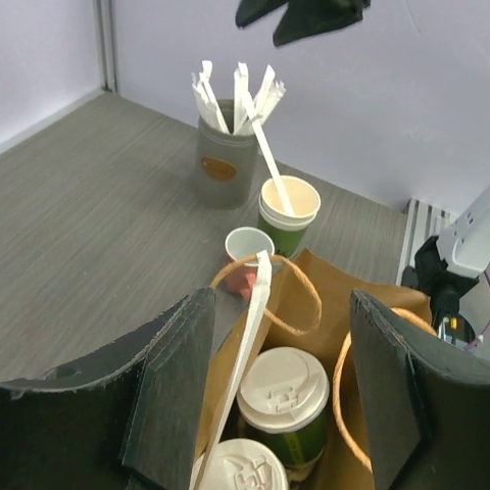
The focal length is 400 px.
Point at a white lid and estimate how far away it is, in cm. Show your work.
Location: (283, 393)
Endpoints: (268, 432), (300, 351)
Size in pixels = √((300 - 268)² + (432 - 351)²) = 87 px
True size ≈ 8.4 cm
Depth = focal length × true size / size in pixels = 400 × 8.4 / 87 = 38.6 cm
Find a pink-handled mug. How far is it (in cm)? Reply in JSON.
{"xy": [246, 240], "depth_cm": 56.5}
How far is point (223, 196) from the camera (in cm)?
68.8
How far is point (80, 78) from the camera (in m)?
0.827
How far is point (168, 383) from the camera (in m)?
0.092
